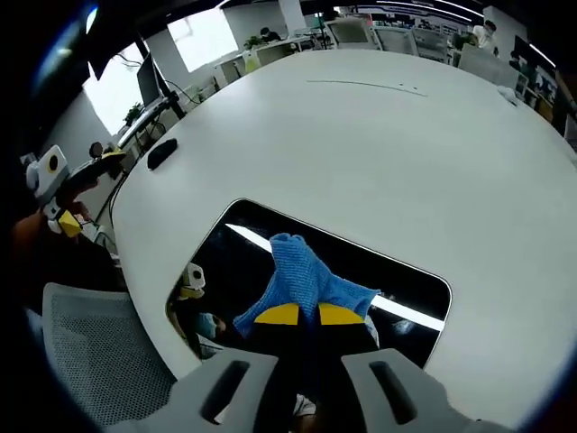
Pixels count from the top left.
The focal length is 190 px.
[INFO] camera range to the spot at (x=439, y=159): 171 mm.
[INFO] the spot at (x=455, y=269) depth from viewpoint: 111 mm.
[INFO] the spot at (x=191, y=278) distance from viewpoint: 166 mm.
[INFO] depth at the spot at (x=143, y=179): 364 mm.
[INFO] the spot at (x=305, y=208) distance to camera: 179 mm.
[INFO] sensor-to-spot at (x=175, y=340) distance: 134 mm.
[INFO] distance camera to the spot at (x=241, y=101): 426 mm.
